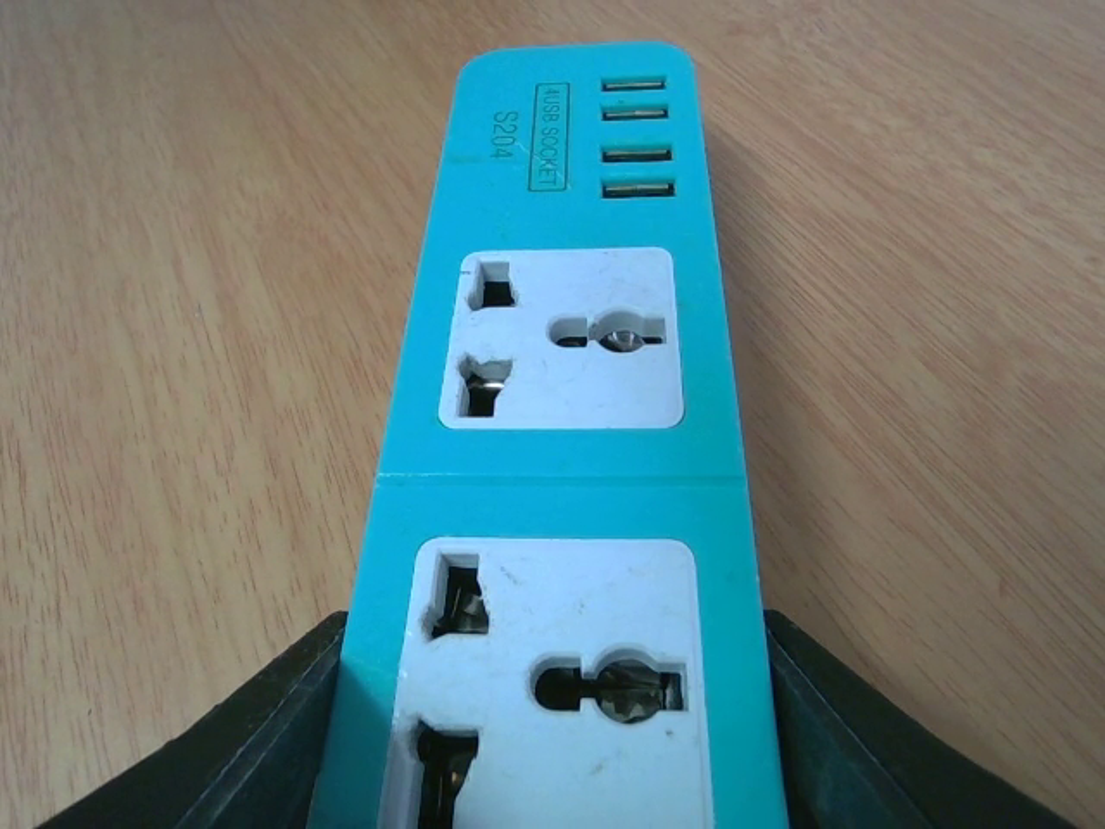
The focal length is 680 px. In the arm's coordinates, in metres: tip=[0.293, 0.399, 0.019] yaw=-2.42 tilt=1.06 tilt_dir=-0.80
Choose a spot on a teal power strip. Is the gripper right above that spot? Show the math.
Teal power strip: at (555, 655)
Spot straight below the gripper: (552, 650)
Gap right in the image: about 0.003 m
Gap up in the image: about -0.006 m
Image right, in the arm's axes = (cos(yaw), sin(yaw)) = (cos(-2.42), sin(-2.42)) = (-0.751, -0.661)
Image up, in the arm's axes = (-sin(yaw), cos(yaw)) = (0.661, -0.751)
Move = gap right * image right + gap up * image up = 0.003 * (-0.751, -0.661) + (-0.006) * (0.661, -0.751) = (-0.006, 0.003) m
Goal = tip + move = (0.293, 0.399) + (-0.006, 0.003) = (0.287, 0.402) m
Length of the move = sqrt((-0.006)^2 + 0.003^2) = 0.007 m
Lined up (within 0.02 m)? 0.007 < 0.02, so yes
